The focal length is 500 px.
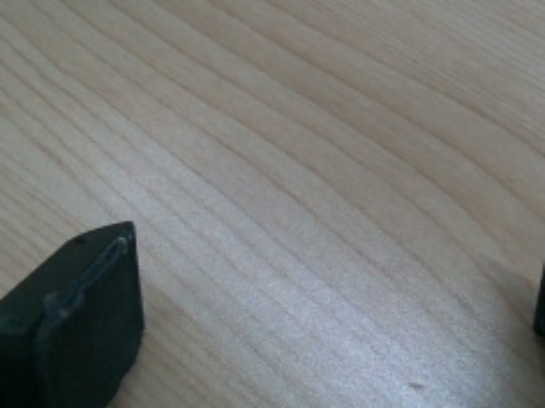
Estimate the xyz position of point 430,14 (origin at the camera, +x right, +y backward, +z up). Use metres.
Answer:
(0.047, -0.147, 0.056)

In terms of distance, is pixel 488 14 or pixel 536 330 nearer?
pixel 536 330

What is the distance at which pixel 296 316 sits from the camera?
4.07 inches

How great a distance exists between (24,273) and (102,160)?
0.106ft

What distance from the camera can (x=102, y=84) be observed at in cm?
13.8

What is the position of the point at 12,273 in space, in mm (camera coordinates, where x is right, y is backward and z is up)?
(-57, -111, -15)

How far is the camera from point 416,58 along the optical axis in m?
0.138

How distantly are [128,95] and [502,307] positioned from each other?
4.15 inches

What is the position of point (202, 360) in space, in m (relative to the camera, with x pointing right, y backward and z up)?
(-0.014, -0.100, -0.031)

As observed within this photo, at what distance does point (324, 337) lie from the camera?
0.331 ft

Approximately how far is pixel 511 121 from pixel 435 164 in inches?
1.00

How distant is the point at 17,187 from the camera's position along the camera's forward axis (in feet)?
0.402

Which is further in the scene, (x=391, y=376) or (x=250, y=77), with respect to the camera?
(x=250, y=77)

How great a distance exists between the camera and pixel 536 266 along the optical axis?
10.6 cm

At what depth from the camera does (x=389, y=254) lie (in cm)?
10.9

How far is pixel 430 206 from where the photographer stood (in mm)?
115

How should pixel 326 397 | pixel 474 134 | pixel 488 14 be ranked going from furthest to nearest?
pixel 488 14, pixel 474 134, pixel 326 397

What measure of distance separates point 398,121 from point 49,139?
0.290 ft

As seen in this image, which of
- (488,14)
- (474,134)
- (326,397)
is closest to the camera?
(326,397)

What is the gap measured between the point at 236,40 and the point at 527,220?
0.091 m

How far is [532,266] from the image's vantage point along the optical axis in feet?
0.348

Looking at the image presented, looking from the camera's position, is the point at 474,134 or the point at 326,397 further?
the point at 474,134
